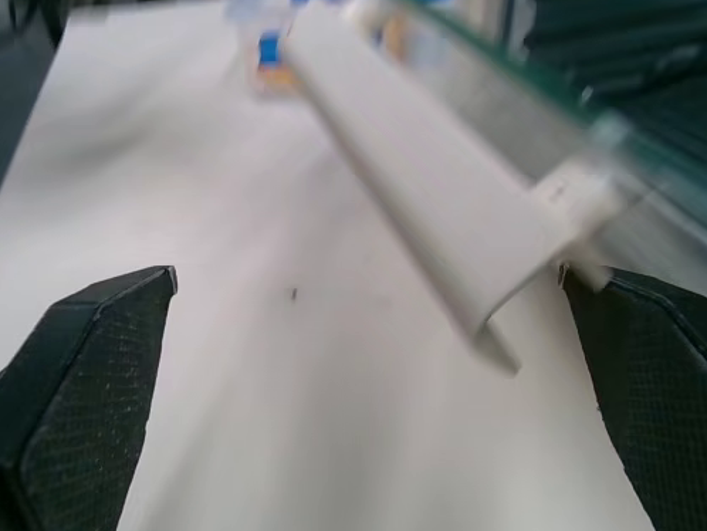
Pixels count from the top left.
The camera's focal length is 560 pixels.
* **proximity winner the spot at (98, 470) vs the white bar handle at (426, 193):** the spot at (98, 470)
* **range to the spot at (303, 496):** 7.4 inches
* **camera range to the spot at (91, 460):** 2.6 inches
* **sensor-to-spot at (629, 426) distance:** 3.2 inches
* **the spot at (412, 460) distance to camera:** 7.6 inches
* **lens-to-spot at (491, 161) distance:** 4.2 inches
